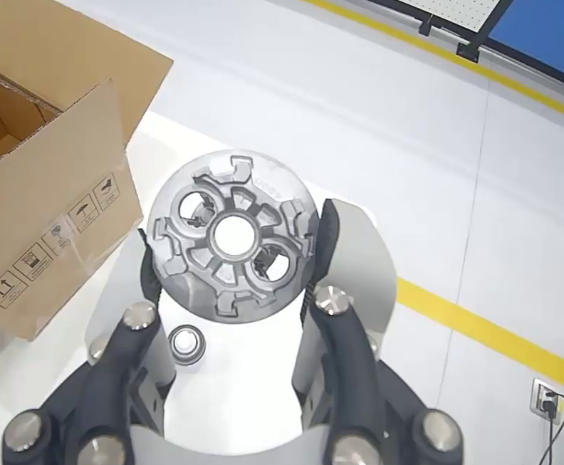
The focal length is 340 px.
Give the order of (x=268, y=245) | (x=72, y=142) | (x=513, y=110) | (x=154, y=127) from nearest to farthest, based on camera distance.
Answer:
1. (x=268, y=245)
2. (x=72, y=142)
3. (x=154, y=127)
4. (x=513, y=110)

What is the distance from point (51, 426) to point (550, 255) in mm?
1868

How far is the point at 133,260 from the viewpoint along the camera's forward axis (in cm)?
10.5

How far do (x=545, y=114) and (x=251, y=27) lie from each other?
1789 millimetres

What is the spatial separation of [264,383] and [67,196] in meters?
0.330

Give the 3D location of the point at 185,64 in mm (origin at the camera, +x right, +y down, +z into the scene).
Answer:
(-486, -828, 1617)

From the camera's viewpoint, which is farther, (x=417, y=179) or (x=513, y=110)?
(x=513, y=110)

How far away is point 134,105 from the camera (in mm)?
386

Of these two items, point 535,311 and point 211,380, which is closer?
point 211,380

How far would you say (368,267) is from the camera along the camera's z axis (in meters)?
0.100

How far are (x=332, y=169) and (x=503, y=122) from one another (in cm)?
113.6

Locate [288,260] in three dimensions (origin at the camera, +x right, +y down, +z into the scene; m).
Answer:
(0.001, 0.010, 0.109)

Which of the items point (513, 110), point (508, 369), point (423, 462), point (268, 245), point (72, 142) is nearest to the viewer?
point (423, 462)

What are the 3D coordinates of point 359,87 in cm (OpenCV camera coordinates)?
(40.2, -74.9, 178.7)

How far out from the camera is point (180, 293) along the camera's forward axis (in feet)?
0.355

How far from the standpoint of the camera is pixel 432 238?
1.421 m

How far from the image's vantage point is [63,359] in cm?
42.1

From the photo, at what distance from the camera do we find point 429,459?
0.068m

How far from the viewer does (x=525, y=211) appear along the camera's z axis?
161.8cm

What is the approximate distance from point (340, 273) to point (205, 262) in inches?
1.63

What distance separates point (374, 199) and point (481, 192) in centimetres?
54.1

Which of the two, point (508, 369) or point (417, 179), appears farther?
point (417, 179)

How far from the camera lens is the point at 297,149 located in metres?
1.497
